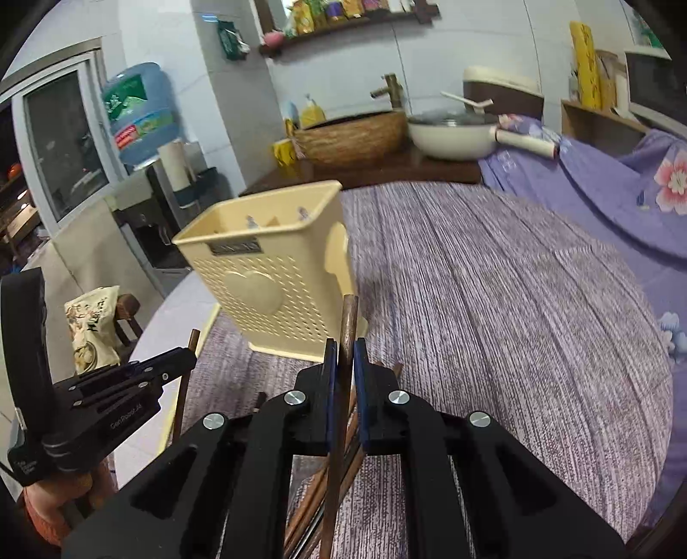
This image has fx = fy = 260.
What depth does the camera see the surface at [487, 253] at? The surface at [487, 253] sits about 0.319 metres away.
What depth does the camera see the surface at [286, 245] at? The surface at [286, 245] sits about 0.162 metres away.
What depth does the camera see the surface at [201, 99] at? The surface at [201, 99] sits about 0.700 metres away.
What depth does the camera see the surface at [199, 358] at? The surface at [199, 358] sits about 0.294 metres away.
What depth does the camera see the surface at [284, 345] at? The surface at [284, 345] sits about 0.262 metres away.
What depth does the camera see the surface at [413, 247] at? The surface at [413, 247] sits about 0.370 metres away.
